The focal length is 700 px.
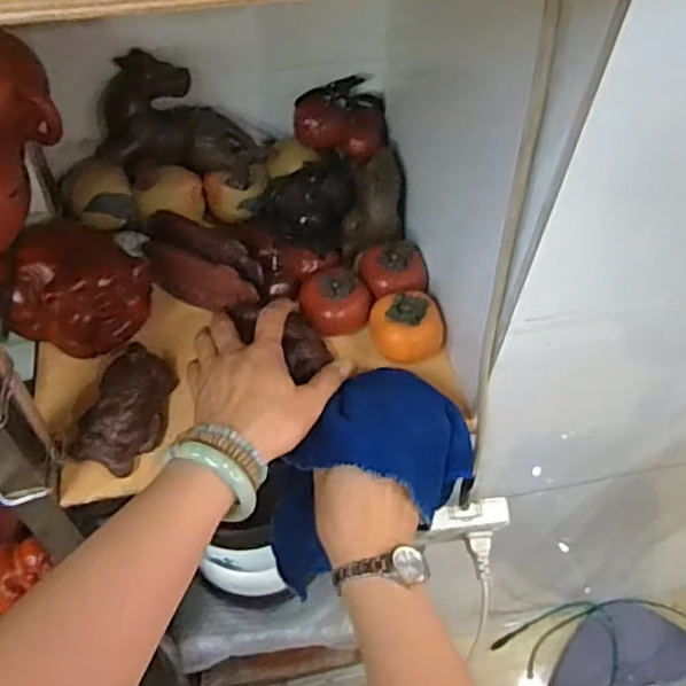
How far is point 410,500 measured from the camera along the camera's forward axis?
0.47 metres

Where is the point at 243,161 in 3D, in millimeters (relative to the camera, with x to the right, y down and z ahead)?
(-87, -159, 610)

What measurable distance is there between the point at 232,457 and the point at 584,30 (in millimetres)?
295

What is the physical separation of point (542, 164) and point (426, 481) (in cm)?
22.9

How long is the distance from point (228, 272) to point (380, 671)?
32.5 cm

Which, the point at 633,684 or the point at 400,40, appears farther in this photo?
the point at 633,684

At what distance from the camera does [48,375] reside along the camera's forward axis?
21.95 inches

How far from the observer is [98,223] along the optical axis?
635 millimetres

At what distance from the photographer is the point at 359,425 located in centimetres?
47.1

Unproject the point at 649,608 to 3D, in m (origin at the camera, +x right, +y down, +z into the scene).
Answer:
(0.502, 0.434, 1.139)

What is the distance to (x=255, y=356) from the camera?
1.589ft

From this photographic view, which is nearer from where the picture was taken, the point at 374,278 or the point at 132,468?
the point at 132,468

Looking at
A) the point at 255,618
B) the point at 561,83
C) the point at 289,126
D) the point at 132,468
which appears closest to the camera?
the point at 561,83

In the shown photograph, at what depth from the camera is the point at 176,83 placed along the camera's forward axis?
583mm

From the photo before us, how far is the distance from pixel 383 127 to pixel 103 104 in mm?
252

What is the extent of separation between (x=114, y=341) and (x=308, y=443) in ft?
0.58

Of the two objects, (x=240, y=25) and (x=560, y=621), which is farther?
(x=560, y=621)

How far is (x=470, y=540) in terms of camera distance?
0.64 metres

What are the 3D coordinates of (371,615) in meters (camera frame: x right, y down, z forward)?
(0.017, 0.167, 0.426)

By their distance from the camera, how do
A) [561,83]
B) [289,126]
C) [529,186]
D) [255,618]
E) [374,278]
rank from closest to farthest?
1. [561,83]
2. [529,186]
3. [374,278]
4. [289,126]
5. [255,618]

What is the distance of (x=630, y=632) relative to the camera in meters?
1.14

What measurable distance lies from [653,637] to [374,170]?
944 mm

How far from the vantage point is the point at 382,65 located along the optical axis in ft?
2.09
